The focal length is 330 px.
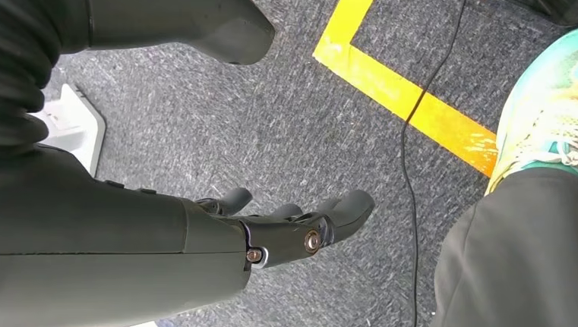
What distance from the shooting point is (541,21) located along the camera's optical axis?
1.513 feet

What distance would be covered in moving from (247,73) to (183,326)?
34.94 inches

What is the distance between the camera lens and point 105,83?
1.124m

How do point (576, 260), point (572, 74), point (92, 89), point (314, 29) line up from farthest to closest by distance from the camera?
point (92, 89) > point (314, 29) > point (572, 74) > point (576, 260)

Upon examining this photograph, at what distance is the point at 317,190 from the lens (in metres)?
0.706

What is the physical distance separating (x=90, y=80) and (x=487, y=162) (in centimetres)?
126.9

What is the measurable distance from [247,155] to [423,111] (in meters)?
0.413

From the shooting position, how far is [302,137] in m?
0.706

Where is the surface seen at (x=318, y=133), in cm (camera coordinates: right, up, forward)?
(6.1, 6.3, 68.2)

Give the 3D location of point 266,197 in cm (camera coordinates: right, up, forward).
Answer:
(-5.5, -8.3, 79.2)

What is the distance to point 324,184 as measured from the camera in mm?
694

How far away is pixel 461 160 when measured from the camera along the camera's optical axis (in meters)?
0.542

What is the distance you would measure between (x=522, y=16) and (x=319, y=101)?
0.344 meters

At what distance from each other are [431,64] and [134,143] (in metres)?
0.926

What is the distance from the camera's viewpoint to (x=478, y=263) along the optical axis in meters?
0.286

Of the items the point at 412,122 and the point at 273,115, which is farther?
the point at 273,115

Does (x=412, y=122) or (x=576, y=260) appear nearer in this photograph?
(x=576, y=260)

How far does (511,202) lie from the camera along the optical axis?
33.1 centimetres

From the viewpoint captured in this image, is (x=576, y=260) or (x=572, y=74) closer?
(x=576, y=260)

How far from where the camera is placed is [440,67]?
1.766 ft

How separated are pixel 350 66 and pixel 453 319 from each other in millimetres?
475

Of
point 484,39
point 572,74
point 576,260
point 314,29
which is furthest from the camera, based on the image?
point 314,29

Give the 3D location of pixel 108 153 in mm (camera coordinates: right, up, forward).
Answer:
(-673, 36, 1196)
